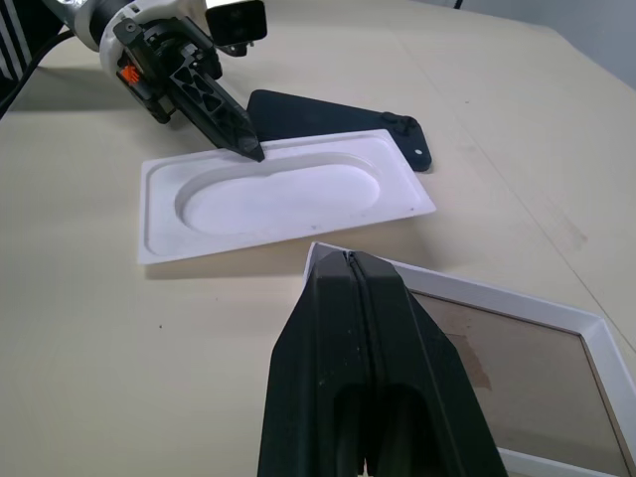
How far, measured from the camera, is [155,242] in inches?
8.55

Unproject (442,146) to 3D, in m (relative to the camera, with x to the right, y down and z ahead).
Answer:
(0.125, -0.088, 0.376)

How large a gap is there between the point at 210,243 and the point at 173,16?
0.484ft

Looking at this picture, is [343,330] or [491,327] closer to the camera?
[343,330]

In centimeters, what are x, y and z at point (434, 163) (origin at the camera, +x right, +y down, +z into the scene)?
(11.0, -6.7, 35.3)

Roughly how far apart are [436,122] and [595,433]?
30.2cm

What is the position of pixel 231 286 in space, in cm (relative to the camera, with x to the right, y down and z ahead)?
(-4.6, 2.8, 22.2)

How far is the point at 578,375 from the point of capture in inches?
8.92

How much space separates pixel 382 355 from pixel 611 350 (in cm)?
24.8

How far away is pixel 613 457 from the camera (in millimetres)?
198

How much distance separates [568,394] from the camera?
0.217 m

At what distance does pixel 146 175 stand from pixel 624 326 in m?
0.330

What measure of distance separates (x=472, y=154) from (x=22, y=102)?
393 millimetres

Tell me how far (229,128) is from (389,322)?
0.215 meters

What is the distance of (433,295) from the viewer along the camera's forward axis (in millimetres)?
242

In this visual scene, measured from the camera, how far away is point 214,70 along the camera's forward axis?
260 mm

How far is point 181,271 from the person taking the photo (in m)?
0.224

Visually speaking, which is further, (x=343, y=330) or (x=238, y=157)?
(x=238, y=157)

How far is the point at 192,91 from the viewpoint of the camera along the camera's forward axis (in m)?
0.244

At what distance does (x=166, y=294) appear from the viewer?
213mm

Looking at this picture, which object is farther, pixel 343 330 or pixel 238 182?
pixel 238 182
